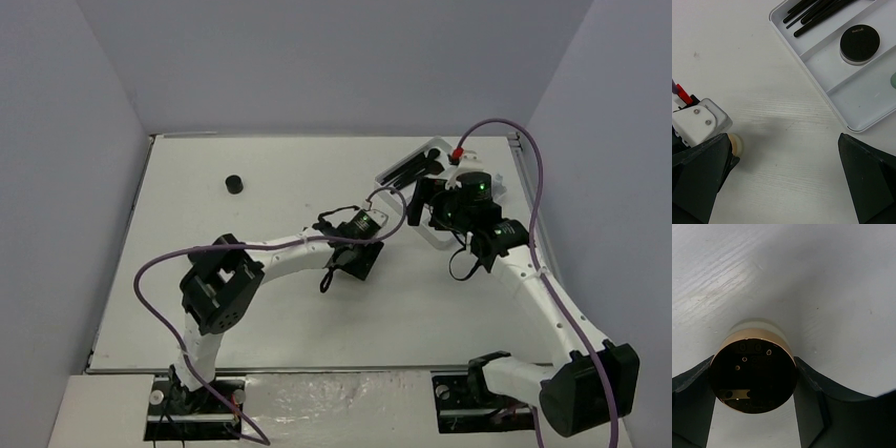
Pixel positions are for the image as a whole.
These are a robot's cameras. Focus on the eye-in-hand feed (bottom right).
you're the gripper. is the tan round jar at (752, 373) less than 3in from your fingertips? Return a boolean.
true
